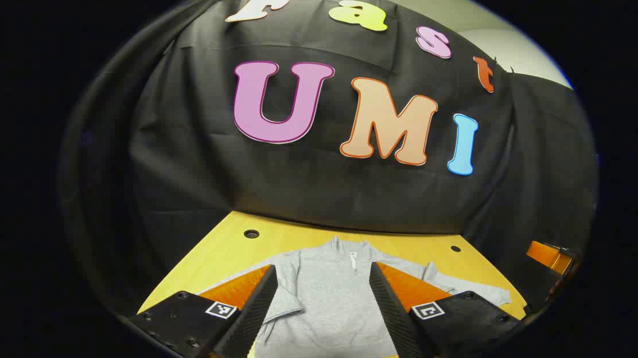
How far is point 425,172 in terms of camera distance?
1.875 feet

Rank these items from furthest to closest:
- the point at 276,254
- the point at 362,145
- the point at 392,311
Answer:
1. the point at 362,145
2. the point at 276,254
3. the point at 392,311

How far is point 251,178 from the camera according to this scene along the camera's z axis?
0.60 metres

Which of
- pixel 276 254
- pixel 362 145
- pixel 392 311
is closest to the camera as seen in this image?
pixel 392 311

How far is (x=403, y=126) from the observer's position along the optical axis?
20.55 inches

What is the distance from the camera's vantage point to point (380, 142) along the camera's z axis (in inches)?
21.47

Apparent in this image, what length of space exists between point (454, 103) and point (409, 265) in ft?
2.17

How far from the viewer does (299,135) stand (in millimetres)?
535

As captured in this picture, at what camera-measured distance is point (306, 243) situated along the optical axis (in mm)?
547

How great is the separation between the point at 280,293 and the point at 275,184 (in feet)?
1.31

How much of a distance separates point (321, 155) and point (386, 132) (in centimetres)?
22.3

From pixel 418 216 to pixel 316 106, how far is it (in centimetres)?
57.8

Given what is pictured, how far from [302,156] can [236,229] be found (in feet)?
1.15

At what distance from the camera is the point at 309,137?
1.779ft

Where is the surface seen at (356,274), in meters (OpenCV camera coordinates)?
(0.099, 0.288, 0.422)

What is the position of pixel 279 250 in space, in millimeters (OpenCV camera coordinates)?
(-116, 234, 486)

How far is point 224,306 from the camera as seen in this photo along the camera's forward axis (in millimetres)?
61

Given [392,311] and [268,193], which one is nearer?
[392,311]

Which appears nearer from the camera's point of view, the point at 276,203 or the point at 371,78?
the point at 371,78

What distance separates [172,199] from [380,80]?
2.818 ft

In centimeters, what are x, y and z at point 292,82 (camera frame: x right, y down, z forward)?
(-8.2, -33.0, 47.6)

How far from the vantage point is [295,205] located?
635mm

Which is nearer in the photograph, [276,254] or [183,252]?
[276,254]
